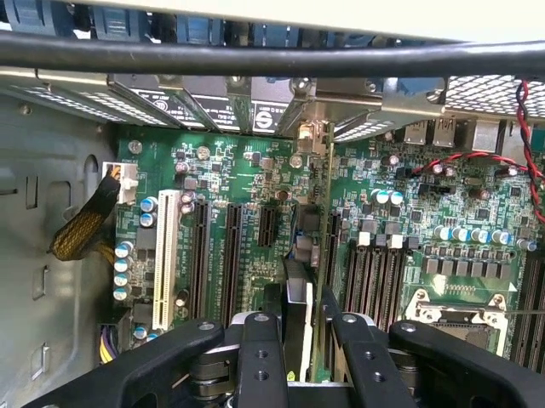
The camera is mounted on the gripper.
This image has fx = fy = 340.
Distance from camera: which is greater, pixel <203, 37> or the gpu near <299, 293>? The gpu near <299, 293>
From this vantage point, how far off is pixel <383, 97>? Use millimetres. 102 mm
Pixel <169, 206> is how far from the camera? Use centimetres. 19.9 cm
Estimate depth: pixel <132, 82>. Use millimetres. 104 mm
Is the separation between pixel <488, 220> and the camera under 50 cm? Yes
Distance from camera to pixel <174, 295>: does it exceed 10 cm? Yes
